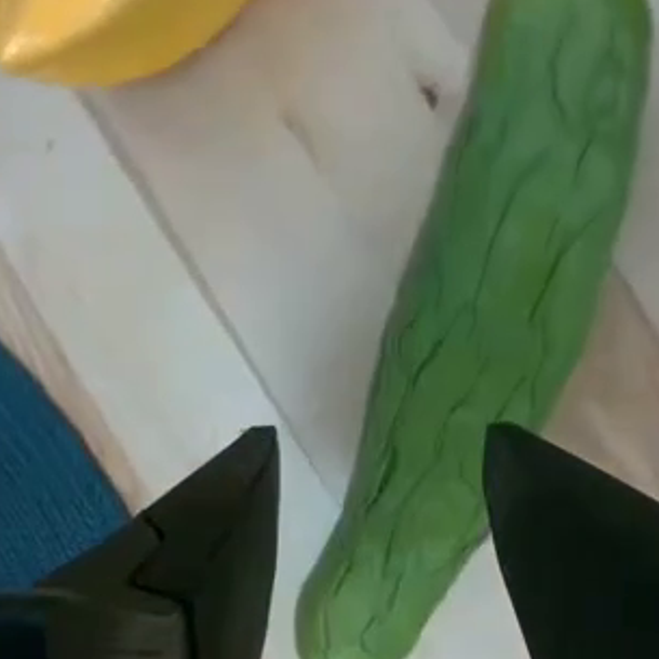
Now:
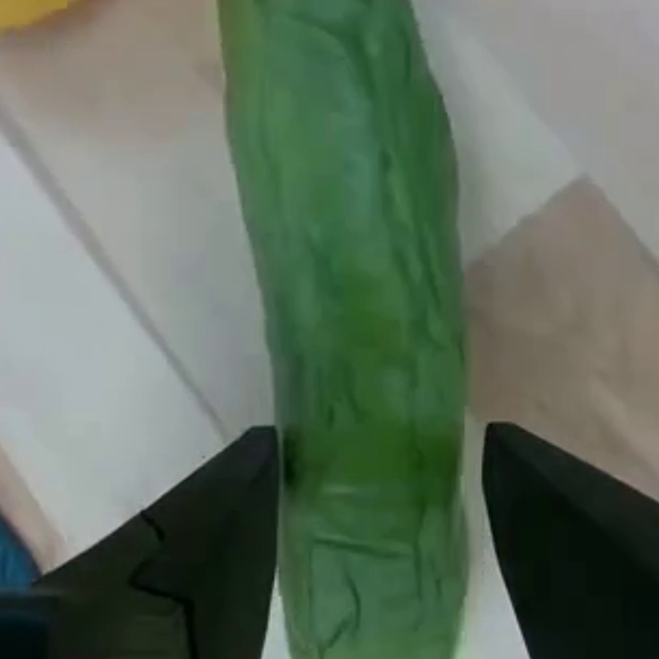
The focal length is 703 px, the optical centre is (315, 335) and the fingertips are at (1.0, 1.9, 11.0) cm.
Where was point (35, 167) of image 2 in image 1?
[142, 190]
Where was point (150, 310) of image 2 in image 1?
[230, 313]
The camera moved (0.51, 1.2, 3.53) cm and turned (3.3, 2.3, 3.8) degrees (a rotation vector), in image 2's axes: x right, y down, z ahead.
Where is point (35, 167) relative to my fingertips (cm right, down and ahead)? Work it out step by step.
In image 1: (142, 190)
Lens distortion: small
With the camera's turn undone = (142, 190) rotated by (-3.3, -2.3, -3.8) degrees = (106, 243)
Shift in y = 243 - 167 = 76 px
Pixels from centre = 243 - 335 = -92 px
Depth = (focal length * move down - pixels from centre * move ahead) / shift = (703 * 1.2 - (-92) * 3.53) / 76 = (843.6 - (-324.76)) / 76 = 1168.36 / 76 = 15.4 cm
Right of the camera = (x - centre x) * depth / focal length = (35 - 315) * 15.4 / 703 = -6.1 cm
Down from the camera = (y - centre y) * depth / focal length = (167 - 335) * 15.4 / 703 = -3.7 cm
Offset = (right, down, depth) - fingertips = (-6.1, -3.7, 15.4) - (1.0, 1.9, 11.0) = (-7.1, -5.6, 4.4) cm
Would the fingertips close on that exact spot? no
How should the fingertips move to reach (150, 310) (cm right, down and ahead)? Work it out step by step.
In image 1: (230, 313)
Lens distortion: small
With the camera's turn undone = (230, 313) rotated by (-3.3, -2.3, -3.8) degrees = (201, 360)
Shift in x = 201 - 150 = 51 px
Pixels from centre = 201 - 315 = -114 px
Depth = (focal length * move right - pixels from centre * move ahead) / shift = (703 * 0.51 - (-114) * 3.53) / 51 = (358.53 - (-402.42)) / 51 = 760.95 / 51 = 14.9 cm
Right of the camera = (x - centre x) * depth / focal length = (150 - 315) * 14.9 / 703 = -3.5 cm
Down from the camera = (y - centre y) * depth / focal length = (310 - 335) * 14.9 / 703 = -0.5 cm
Offset = (right, down, depth) - fingertips = (-3.5, -0.5, 14.9) - (1.0, 1.9, 11.0) = (-4.5, -2.4, 3.9) cm
Would the fingertips close on that exact spot? no
